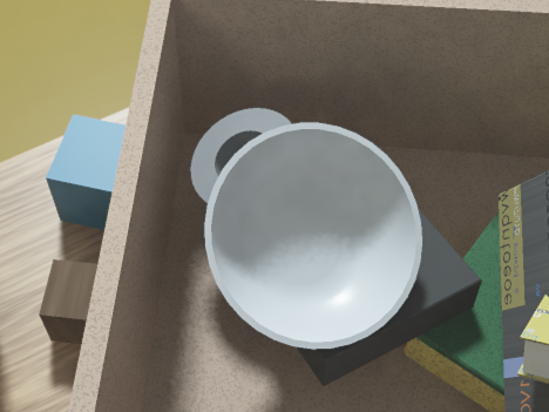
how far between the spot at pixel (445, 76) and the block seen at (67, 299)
Approximately 23.4 centimetres.
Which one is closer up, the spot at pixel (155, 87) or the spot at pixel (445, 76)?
The spot at pixel (155, 87), by the look of it.
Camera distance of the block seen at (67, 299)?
About 44.4 centimetres.
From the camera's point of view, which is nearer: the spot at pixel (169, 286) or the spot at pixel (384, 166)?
The spot at pixel (384, 166) is closer.
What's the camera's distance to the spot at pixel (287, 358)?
46.4 centimetres.
